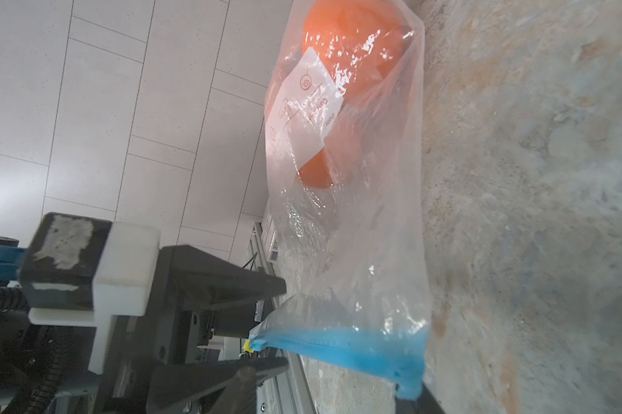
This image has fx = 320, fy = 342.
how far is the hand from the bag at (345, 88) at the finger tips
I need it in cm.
I estimate 19.3 cm.

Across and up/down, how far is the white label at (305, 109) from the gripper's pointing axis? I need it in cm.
Shift 2.1 cm left and 2.8 cm up.

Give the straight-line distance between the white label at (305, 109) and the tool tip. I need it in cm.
20.1 cm in a straight line.

